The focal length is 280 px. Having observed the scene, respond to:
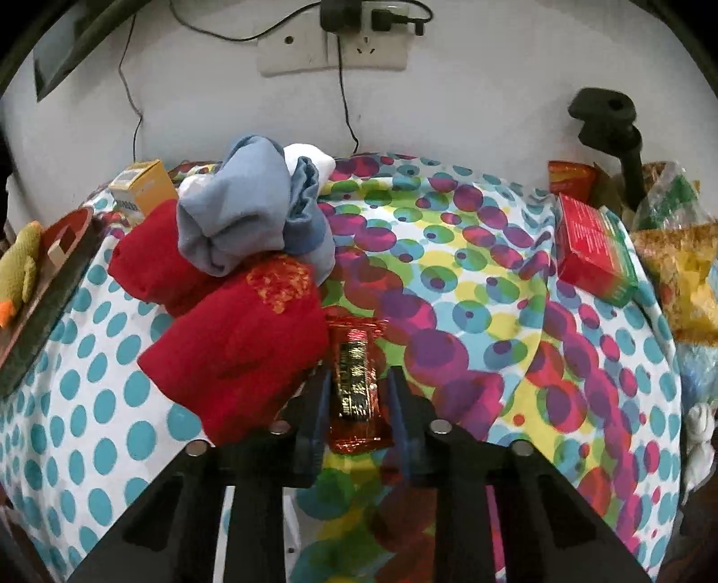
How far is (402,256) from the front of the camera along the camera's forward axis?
0.189m

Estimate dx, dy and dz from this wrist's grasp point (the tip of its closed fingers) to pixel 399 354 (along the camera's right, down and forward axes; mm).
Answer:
(20, -11, 12)

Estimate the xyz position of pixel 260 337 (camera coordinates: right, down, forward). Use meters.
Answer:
(-0.038, 0.013, 0.104)

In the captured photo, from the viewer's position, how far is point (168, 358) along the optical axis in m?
0.090

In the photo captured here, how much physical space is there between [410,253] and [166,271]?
6.14 inches

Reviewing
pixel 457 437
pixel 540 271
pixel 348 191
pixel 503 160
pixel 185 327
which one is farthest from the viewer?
pixel 503 160

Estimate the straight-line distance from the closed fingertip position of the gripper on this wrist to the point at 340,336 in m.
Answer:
0.024

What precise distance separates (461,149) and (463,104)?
0.190 feet

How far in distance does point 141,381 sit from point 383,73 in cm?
35.4

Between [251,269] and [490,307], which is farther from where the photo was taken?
[490,307]

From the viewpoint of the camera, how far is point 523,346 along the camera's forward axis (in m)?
0.125

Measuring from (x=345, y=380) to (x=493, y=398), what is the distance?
0.067m

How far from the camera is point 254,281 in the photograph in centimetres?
11.2

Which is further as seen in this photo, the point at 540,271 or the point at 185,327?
the point at 540,271

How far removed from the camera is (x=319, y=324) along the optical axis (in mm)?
120

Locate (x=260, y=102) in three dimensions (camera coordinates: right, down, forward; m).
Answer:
(-0.124, -0.259, 0.266)

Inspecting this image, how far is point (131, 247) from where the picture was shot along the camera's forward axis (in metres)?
0.106

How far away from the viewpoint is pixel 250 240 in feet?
0.343

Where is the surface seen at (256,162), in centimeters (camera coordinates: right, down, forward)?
(-4.4, -6.3, 10.4)

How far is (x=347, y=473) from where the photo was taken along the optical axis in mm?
103

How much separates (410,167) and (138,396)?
32.5 centimetres

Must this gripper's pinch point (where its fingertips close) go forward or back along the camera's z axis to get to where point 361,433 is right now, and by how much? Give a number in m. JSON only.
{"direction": "back", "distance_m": 0.023}

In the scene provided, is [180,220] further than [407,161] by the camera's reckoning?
No

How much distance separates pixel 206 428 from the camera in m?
0.094

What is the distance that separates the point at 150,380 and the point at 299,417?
0.115 metres

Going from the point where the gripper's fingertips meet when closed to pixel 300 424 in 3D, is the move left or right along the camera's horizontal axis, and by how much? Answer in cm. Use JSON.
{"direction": "left", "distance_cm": 1.9}

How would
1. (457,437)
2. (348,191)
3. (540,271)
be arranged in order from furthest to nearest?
1. (348,191)
2. (540,271)
3. (457,437)
